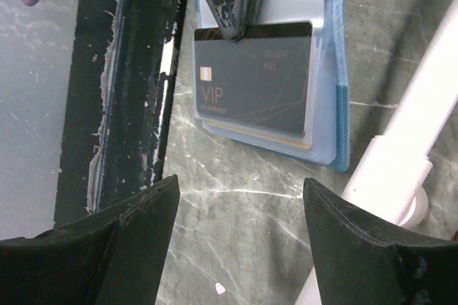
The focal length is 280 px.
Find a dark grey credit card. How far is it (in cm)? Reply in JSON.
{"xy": [251, 70], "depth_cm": 14.9}
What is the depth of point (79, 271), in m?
0.06
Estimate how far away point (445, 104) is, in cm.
14.2
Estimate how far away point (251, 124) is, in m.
0.16
